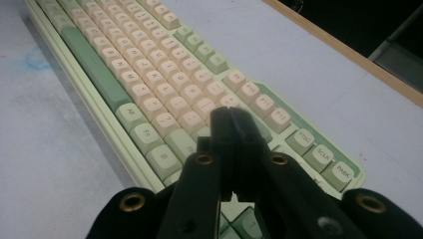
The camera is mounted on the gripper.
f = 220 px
- Is the keys located at (164, 95) located more distant from the camera compared to the point at (179, 22)?
- no
- Is the point at (341, 184) located more distant from the camera compared to the point at (258, 29)?
- no
- Is the point at (34, 156) located more distant from the camera compared to the point at (279, 103)?
- no
- How far are the point at (179, 22) and the keys located at (164, 95) from each other?
- 0.12 meters
- Work out how far the point at (374, 151) is from the camera's viewpoint.
- 0.25 meters
- If you measured straight from the point at (34, 156) to the point at (341, 184) with a ruler, what would you get?
- 0.23 meters
- Estimate the camera's range to the point at (369, 169).
- 0.23 meters
